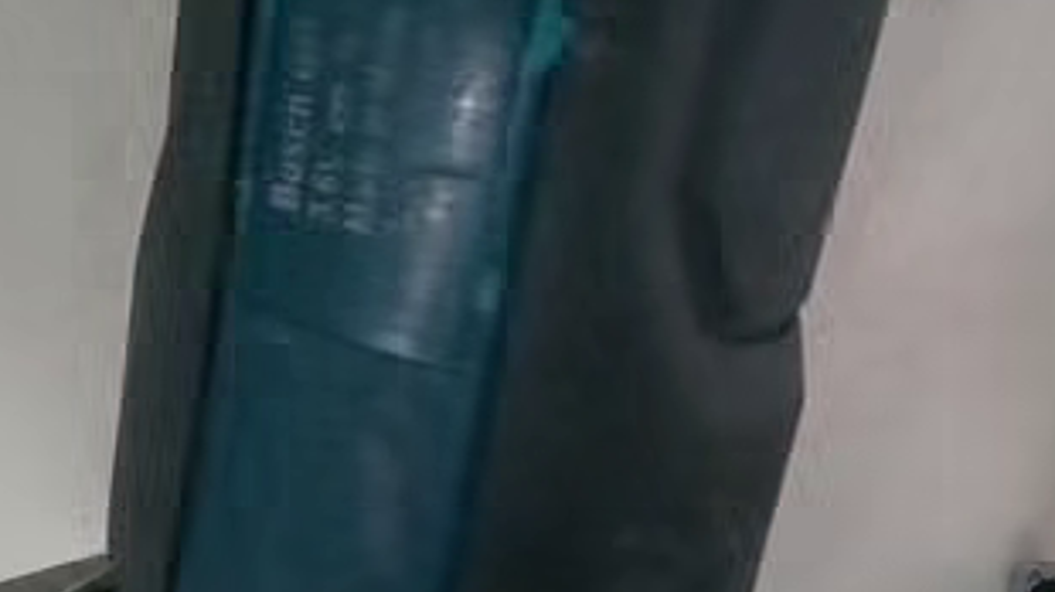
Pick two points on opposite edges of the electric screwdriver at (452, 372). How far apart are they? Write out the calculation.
Real size ≈ 3.6 cm
Edge pixels: (133, 334), (795, 414)
Size in pixels = sqrt((795 - 133)^2 + (414 - 334)^2) = 667 px
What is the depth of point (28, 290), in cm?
9.4
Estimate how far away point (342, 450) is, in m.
0.065
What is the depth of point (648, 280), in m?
0.064
